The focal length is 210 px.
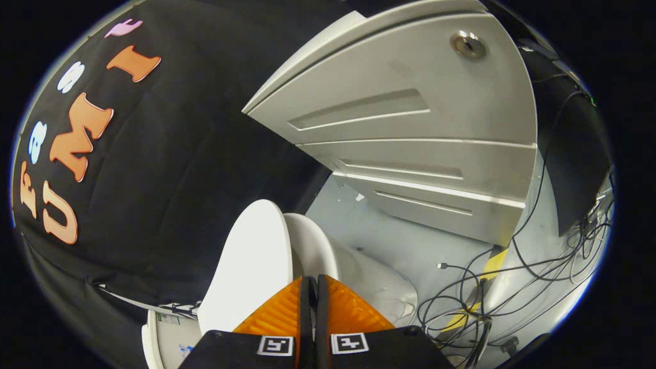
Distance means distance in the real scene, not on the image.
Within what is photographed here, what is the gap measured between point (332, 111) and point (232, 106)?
83.9cm

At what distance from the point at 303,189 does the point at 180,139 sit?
2.599ft

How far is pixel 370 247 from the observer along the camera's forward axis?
768 millimetres

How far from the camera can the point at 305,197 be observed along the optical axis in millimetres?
1320

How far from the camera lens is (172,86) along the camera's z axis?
0.652 meters

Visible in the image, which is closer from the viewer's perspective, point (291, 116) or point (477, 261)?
point (291, 116)

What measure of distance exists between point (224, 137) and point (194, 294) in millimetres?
1164

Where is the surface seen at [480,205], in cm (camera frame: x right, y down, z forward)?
(25.5, 3.5, 27.9)

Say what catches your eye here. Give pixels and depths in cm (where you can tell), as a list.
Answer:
- seat (310, 245)
- white cistern (164, 340)
- floor (403, 239): 69.1 cm
- black cloth wall (174, 170): 77.3 cm
- pale bowl (374, 281)
- round lock (467, 44)

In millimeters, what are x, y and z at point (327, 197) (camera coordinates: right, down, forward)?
(-5, 82, 1141)

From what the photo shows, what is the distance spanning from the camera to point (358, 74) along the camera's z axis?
16.4 cm

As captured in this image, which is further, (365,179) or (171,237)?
(171,237)

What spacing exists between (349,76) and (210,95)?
916 mm

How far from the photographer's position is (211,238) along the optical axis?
3.217 ft

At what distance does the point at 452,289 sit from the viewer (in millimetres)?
449

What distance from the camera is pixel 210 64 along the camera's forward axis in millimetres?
727

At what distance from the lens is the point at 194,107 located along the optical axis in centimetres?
75.7

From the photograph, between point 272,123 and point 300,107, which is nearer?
point 300,107
